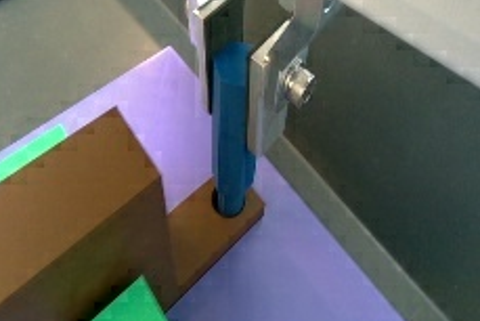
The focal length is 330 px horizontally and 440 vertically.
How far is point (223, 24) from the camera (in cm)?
13.3
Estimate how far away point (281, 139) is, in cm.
28.9
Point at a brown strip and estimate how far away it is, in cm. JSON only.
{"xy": [208, 248], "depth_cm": 17.2}
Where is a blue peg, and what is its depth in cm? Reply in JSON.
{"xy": [231, 122], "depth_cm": 14.0}
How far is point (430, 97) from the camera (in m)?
0.199
